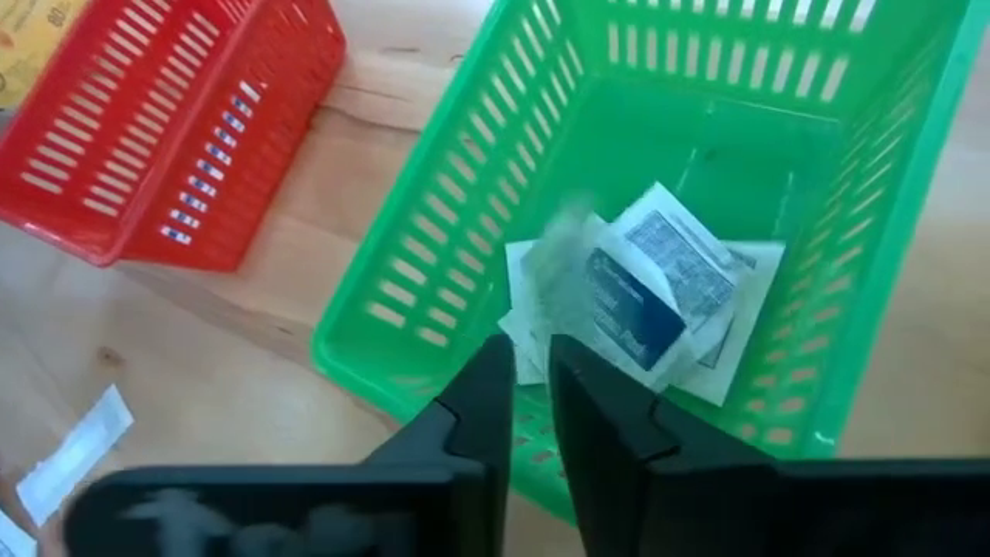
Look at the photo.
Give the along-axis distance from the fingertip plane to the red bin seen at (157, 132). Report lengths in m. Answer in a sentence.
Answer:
Ignoring sideways offset, the red bin seen at (157, 132) is ahead of the fingertips along the gripper's axis by 0.174 metres.
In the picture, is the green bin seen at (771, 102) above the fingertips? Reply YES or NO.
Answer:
YES.
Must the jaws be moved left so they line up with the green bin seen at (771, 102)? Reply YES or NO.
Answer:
NO
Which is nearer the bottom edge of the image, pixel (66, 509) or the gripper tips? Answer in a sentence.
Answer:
Pixel (66, 509) is closer to the bottom edge than the gripper tips.
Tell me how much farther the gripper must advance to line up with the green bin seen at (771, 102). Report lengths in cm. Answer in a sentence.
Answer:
Depth-wise, along the approach, the green bin seen at (771, 102) lies in front of the fingers by 7.6 centimetres.
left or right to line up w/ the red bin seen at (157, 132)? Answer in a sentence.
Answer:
In the photo, the red bin seen at (157, 132) is found to the left of the gripper.
